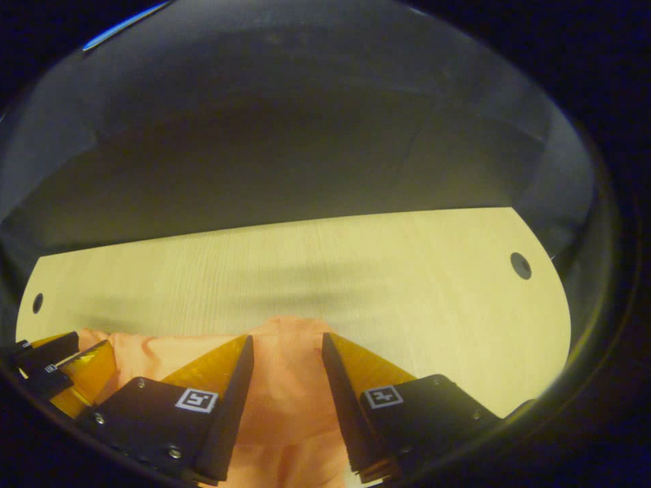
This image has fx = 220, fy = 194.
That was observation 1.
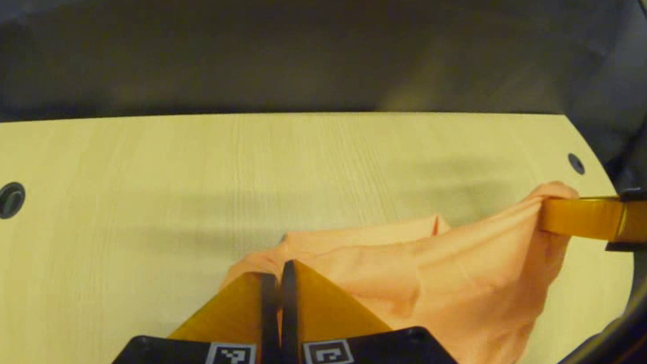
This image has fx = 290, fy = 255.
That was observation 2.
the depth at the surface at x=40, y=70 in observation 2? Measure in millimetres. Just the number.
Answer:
195
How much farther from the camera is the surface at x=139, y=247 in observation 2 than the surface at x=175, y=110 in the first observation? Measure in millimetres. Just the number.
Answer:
113
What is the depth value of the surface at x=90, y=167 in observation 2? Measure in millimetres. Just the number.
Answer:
267
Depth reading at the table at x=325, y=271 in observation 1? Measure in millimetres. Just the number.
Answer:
268
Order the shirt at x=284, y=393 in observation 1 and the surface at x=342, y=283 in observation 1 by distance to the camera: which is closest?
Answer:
shirt at x=284, y=393 in observation 1
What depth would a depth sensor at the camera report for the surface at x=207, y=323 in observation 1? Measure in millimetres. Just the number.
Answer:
200
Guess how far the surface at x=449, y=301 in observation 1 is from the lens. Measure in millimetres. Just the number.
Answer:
239
